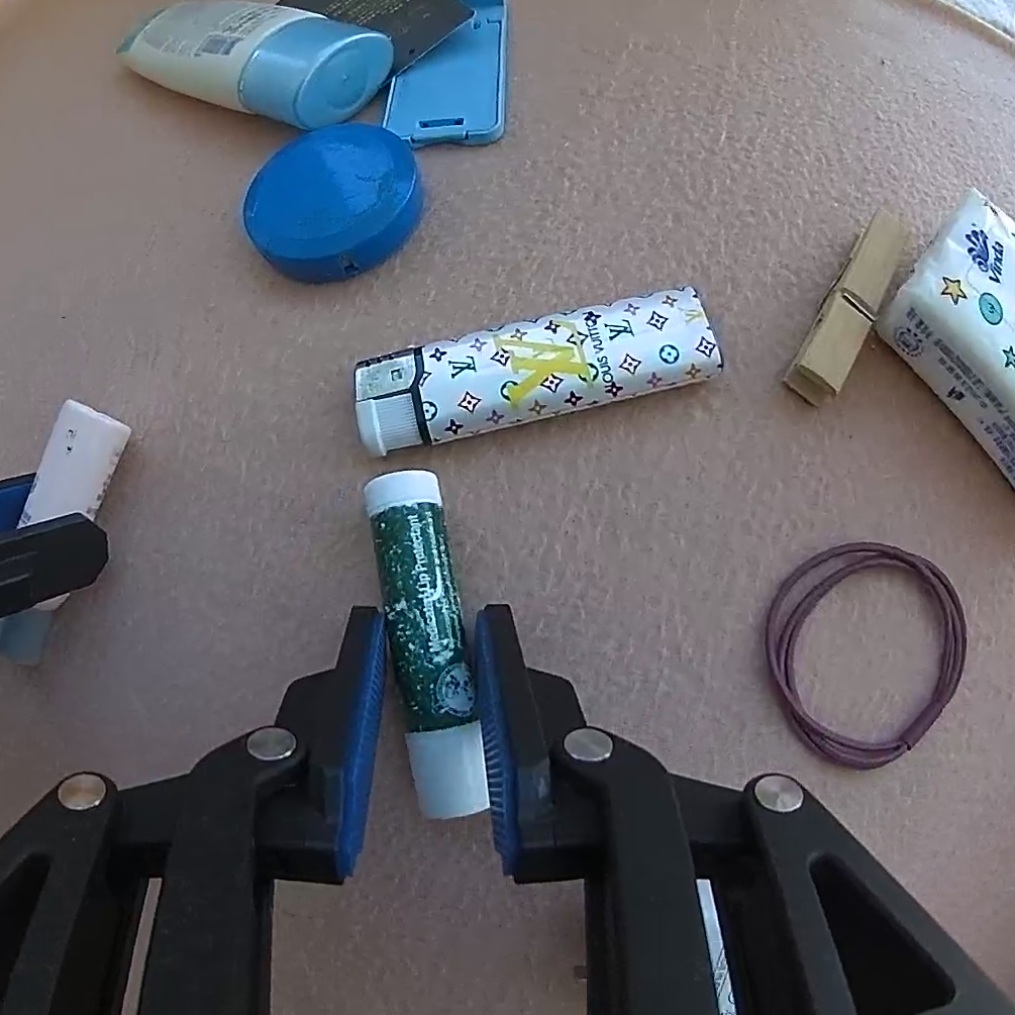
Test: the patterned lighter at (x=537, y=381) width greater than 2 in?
No.
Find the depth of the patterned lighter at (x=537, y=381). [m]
0.127 m.
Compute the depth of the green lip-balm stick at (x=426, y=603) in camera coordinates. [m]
0.114 m.
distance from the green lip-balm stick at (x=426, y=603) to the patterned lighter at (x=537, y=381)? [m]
0.050 m.
